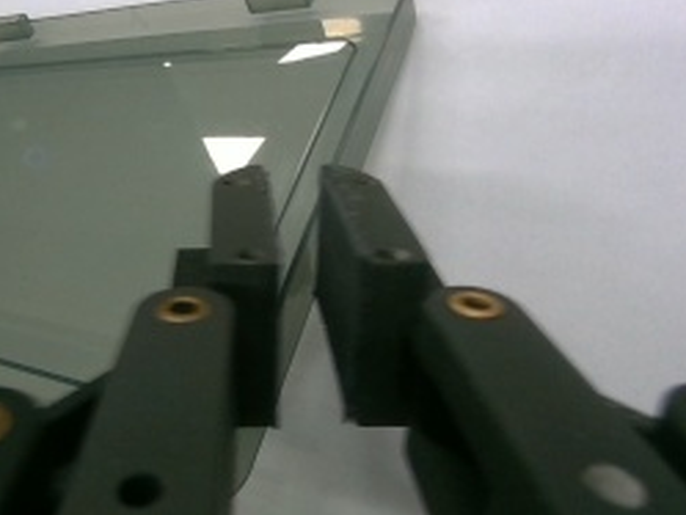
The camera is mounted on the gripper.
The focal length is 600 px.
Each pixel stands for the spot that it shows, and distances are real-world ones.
[INFO] direct distance the spot at pixel column 604, row 389–the spot at pixel column 136, row 218: 112 mm.
[INFO] camera-to-spot at pixel column 15, row 125 distance: 193 mm.
[INFO] the spot at pixel column 15, row 125 ↔ the spot at pixel column 505, row 37 distance: 159 mm.
[INFO] camera range to the spot at pixel column 579, row 128: 135 mm.
